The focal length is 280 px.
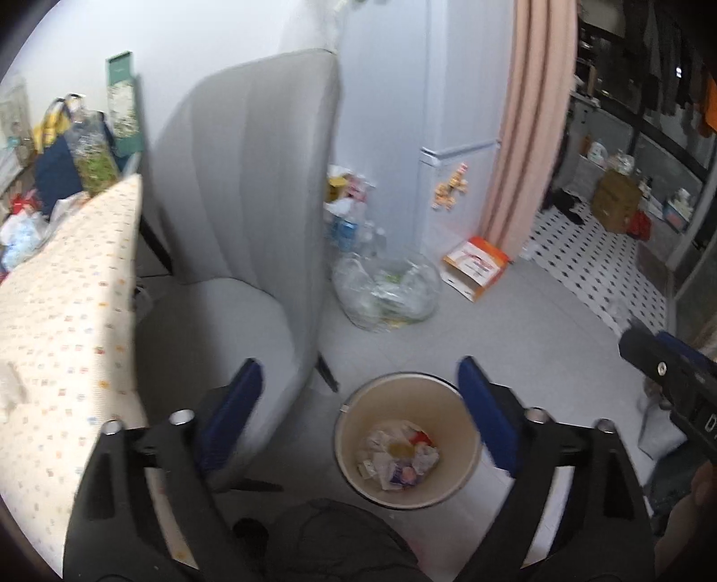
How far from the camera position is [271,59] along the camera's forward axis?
339mm

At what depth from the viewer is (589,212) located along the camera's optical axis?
1665 mm

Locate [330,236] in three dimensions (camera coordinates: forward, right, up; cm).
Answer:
(98.5, -9.9, 18.3)

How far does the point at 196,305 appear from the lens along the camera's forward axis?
541 mm

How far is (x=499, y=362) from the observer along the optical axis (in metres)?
0.89

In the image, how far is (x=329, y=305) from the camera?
1088 millimetres

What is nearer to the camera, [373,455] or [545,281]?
[373,455]

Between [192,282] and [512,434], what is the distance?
69.4 centimetres

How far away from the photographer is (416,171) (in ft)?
2.64

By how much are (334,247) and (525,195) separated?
0.79 metres

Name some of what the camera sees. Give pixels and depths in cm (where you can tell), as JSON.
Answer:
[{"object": "grey padded chair", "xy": [242, 215], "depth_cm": 48.3}, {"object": "dotted cloth", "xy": [67, 313]}, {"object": "round cream trash bin", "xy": [405, 389], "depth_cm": 49.2}]

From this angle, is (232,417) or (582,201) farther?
(582,201)

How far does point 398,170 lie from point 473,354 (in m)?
0.70

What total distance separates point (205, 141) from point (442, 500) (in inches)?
29.47

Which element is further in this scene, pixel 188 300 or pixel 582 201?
pixel 582 201

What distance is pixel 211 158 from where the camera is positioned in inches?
17.17

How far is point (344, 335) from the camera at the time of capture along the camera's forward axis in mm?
995

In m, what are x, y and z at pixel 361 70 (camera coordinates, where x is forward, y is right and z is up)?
(0.706, 0.011, 0.717)
